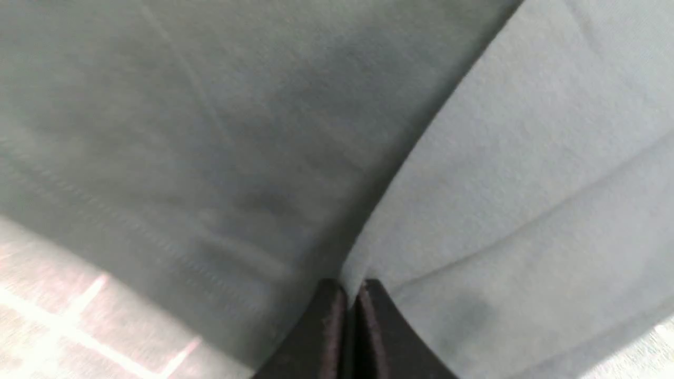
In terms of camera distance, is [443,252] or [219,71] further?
[443,252]

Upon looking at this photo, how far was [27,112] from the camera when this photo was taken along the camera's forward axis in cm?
13.1

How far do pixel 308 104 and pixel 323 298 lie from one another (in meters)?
0.061

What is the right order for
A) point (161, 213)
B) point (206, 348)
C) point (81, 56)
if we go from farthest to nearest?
point (206, 348)
point (161, 213)
point (81, 56)

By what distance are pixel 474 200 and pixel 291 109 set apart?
0.207 ft

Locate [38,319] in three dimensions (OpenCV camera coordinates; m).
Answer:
(-0.101, 0.042, 0.161)

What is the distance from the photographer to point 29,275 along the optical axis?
0.153 metres

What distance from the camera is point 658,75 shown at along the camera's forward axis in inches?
5.63

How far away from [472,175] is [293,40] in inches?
2.63

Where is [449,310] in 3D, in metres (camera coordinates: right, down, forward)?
(0.038, 0.040, 0.166)

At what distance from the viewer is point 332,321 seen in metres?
0.093

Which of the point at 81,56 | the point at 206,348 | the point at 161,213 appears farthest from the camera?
the point at 206,348

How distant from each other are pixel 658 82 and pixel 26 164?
0.617ft

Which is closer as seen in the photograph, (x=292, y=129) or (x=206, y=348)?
(x=292, y=129)

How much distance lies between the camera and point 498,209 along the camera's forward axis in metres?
0.151

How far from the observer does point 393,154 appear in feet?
0.484

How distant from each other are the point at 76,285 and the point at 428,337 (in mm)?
120

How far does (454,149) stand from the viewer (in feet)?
0.477

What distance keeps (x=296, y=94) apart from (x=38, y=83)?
0.225 ft

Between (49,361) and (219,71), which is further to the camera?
(49,361)

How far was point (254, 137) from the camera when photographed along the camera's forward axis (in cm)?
14.1

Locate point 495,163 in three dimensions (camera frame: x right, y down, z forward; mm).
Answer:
(48, -10, 146)

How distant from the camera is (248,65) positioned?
0.132 meters
